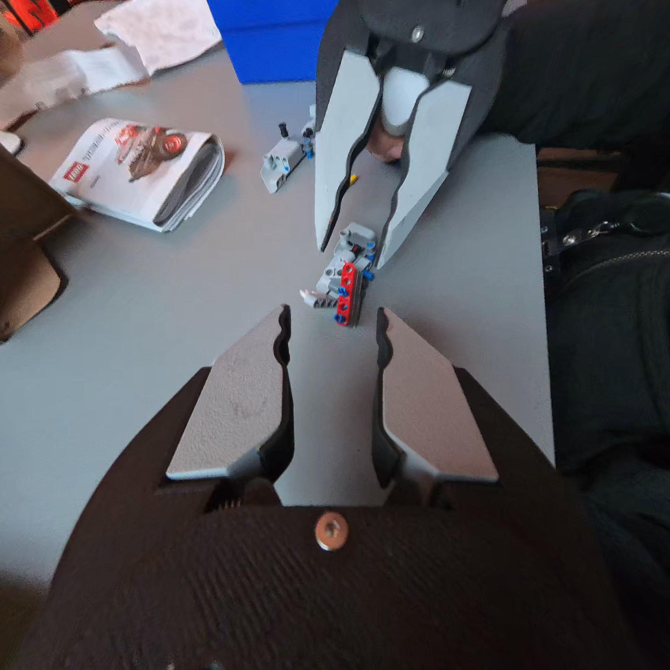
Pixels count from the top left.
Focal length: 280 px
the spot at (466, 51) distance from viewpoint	14.3 centimetres
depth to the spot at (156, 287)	22.3 centimetres
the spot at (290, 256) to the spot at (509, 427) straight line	19.3 centimetres
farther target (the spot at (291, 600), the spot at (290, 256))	the spot at (290, 256)
